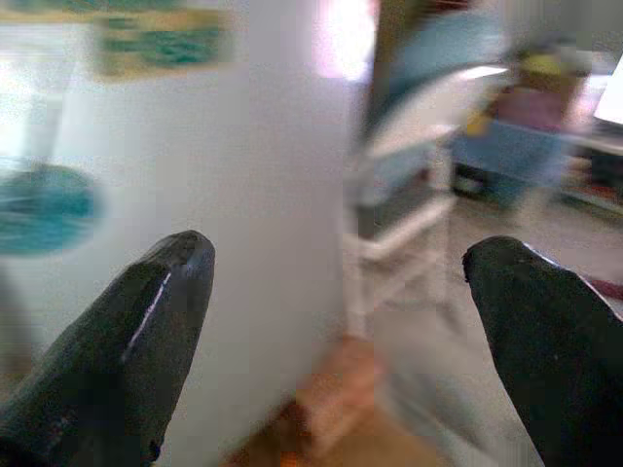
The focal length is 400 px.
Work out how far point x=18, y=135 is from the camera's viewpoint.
26.7 cm
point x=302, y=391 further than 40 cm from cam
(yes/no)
yes
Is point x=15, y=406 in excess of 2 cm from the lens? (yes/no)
yes
